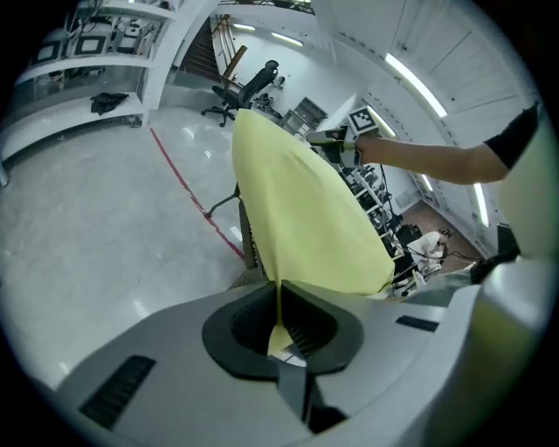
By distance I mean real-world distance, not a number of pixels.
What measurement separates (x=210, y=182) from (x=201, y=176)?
84 mm

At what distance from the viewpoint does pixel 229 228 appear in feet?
2.889

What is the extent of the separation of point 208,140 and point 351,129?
4.987 feet

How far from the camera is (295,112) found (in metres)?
3.246

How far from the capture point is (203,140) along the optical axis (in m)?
1.207

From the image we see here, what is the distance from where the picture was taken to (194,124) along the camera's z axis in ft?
4.144

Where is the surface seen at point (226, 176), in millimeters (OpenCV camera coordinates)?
(-458, -391, 1137)

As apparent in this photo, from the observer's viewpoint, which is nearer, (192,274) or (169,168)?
(192,274)

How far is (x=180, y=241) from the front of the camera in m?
0.633

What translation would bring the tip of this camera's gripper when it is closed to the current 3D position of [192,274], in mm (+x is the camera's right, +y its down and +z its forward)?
(-444, 235, 478)

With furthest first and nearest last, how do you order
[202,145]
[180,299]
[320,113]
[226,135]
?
1. [320,113]
2. [226,135]
3. [202,145]
4. [180,299]

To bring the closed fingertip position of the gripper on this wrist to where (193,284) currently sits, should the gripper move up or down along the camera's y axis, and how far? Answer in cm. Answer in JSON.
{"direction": "down", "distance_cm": 27.8}

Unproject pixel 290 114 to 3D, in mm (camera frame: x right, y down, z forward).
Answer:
(409, -3096, 3288)

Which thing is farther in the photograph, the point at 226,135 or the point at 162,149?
the point at 226,135

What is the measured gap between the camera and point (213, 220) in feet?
2.745

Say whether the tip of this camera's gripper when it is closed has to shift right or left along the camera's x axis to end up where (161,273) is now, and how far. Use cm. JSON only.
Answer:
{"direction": "left", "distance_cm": 56.7}

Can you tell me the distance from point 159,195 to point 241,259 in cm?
68.0

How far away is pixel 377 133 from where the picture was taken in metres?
0.257

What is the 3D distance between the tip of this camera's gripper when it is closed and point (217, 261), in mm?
729

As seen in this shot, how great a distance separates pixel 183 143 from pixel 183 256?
1083mm

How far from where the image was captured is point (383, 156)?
25.9 centimetres

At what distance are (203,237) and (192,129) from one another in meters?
1.343

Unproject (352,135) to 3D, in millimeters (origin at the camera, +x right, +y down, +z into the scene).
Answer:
(186, -206, 266)

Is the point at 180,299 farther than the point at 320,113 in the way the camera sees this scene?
No

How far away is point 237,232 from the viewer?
35.47 inches

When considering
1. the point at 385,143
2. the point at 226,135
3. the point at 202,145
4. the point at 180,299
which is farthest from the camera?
the point at 226,135

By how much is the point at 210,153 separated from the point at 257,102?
2.908 m
